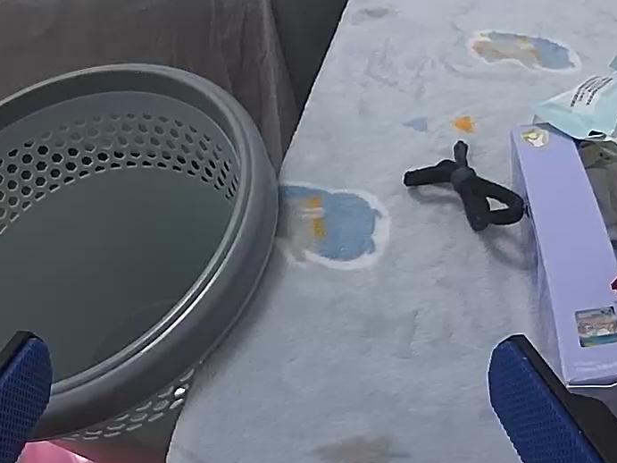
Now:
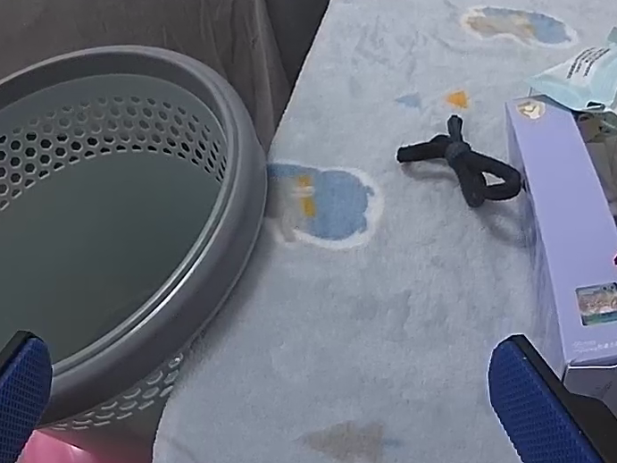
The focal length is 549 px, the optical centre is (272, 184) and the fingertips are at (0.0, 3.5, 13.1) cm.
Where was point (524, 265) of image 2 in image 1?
[526, 287]
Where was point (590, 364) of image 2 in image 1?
[588, 384]
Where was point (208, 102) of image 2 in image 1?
[220, 122]
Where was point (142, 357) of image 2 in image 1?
[158, 371]
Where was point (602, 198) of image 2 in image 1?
[601, 224]
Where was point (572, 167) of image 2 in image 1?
[573, 194]
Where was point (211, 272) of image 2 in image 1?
[225, 290]
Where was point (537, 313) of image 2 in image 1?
[538, 333]
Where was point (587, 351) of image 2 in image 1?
[586, 371]
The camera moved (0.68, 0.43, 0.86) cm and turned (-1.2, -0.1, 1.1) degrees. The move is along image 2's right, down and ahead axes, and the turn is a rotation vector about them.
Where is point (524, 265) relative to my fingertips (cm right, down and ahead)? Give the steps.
Match in image 1: (526, 287)
Lens distortion: too large to triangulate
Depth by eye ≈ 23.6 cm
Right of the camera ≈ 11.8 cm
Down from the camera ≈ 3.8 cm
Offset = (right, down, depth) - fingertips = (11.8, 3.8, 23.6) - (0.0, 3.5, 13.1) = (11.8, 0.3, 10.5) cm
Would the fingertips close on that exact spot? no
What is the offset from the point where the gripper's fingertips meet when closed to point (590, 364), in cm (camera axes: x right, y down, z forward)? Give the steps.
Match in image 1: (588, 384)
Lens distortion: too large to triangulate
Depth by eye ≈ 14.6 cm
Right of the camera ≈ 10.1 cm
Down from the camera ≈ 5.7 cm
Offset = (right, down, depth) - fingertips = (10.1, 5.7, 14.6) - (0.0, 3.5, 13.1) = (10.1, 2.2, 1.5) cm
Would the fingertips close on that exact spot? no
